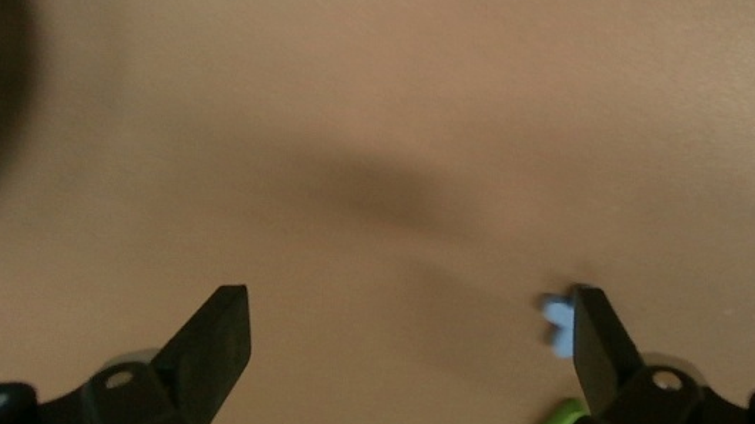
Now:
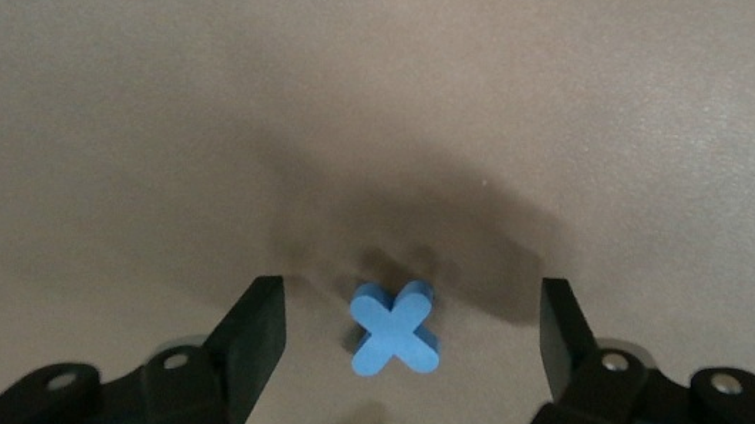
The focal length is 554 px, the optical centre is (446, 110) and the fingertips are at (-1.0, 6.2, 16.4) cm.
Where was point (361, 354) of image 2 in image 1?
[560, 344]
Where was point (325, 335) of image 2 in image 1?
[524, 335]
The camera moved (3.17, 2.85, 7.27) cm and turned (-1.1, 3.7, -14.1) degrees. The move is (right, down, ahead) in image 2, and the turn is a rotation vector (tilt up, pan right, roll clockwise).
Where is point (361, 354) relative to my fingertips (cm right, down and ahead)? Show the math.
In image 1: (560, 344)
Lens distortion: small
Corrected for the turn = (560, 344) rotated by (1.1, -3.7, 14.1) degrees = (465, 346)
Disparity in x = 465 - 361 = 104 px
Pixels from centre = 465 - 446 = 19 px
Depth = (focal length * move right - pixels from centre * move ahead) / disparity = (554 * 3.17 - 19 * 7.27) / 104 = (1756.18 - 138.13) / 104 = 1618.05 / 104 = 15.6 cm
Right of the camera = (x - centre x) * depth / focal length = (361 - 446) * 15.6 / 554 = -2.4 cm
Down from the camera = (y - centre y) * depth / focal length = (354 - 110) * 15.6 / 554 = 6.9 cm
From the fingertips = (right, down, depth) - fingertips = (-2.4, 6.9, 15.6) - (-1.0, 6.2, 16.4) = (-1.4, 0.7, -0.8) cm
Is that point where the fingertips would close? yes
